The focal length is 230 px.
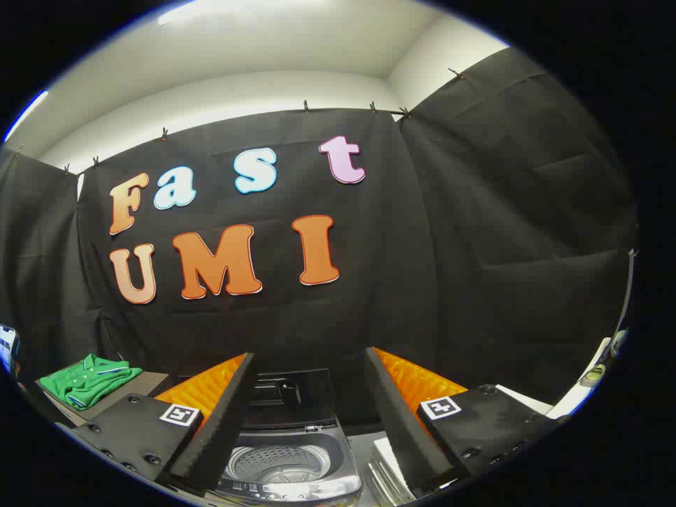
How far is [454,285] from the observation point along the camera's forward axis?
0.958m

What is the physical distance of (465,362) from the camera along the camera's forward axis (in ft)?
2.856

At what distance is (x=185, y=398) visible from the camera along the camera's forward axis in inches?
2.67

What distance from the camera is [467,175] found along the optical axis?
88.6 cm

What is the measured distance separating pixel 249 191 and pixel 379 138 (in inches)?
29.51

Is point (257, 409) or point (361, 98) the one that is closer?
point (257, 409)

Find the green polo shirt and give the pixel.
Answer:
(89, 379)

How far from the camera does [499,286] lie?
79.2cm

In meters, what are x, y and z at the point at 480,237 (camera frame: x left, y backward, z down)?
(-0.622, -0.863, -0.085)

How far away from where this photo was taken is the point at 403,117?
1.160 m

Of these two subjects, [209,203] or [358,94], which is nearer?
[209,203]

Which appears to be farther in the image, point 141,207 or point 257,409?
point 141,207

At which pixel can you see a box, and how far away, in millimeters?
[147, 384], 327 millimeters

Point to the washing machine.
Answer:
[289, 458]

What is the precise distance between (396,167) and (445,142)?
0.325m

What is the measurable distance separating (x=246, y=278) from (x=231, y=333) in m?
0.295

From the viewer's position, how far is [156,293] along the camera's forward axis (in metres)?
0.817

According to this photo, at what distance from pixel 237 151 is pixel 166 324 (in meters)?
1.033

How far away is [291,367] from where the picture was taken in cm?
91.1

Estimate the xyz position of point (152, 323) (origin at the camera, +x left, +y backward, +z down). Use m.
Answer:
(0.898, -0.810, 0.391)
